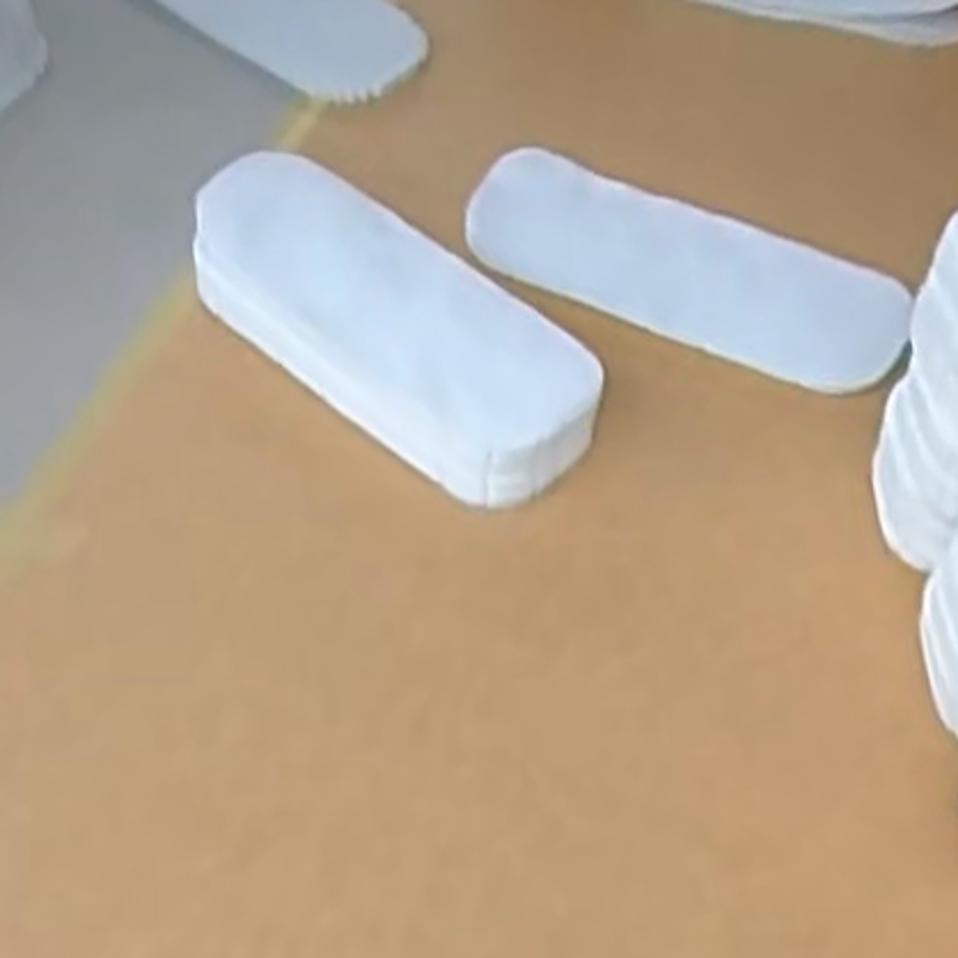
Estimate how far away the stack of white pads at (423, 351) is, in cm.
61.3
